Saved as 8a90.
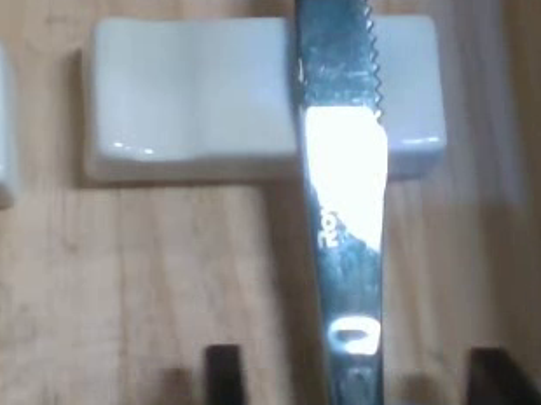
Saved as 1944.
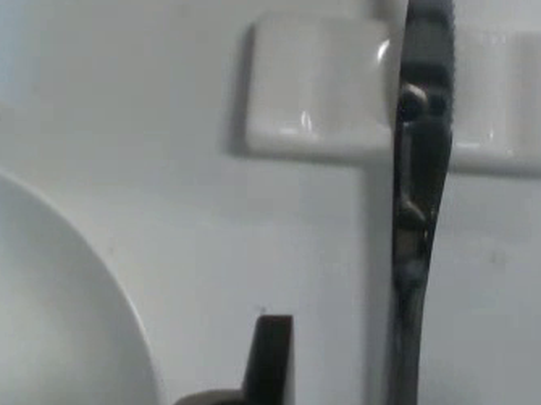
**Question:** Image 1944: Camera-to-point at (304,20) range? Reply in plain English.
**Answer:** 29.1cm from the camera.

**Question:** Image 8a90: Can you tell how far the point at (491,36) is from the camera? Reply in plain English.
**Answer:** It's roughly 25.4cm from the lens.

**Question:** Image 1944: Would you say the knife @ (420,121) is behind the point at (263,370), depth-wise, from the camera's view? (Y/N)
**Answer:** Y

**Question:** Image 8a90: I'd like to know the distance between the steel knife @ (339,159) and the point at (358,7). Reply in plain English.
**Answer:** It comes to 3.3cm.

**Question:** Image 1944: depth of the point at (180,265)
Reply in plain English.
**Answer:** The depth is 29.9cm.

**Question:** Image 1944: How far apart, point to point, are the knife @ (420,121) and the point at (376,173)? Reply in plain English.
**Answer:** Straight line: 2.6cm.

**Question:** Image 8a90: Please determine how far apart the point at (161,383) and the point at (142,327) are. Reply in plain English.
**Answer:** approx 1.2cm

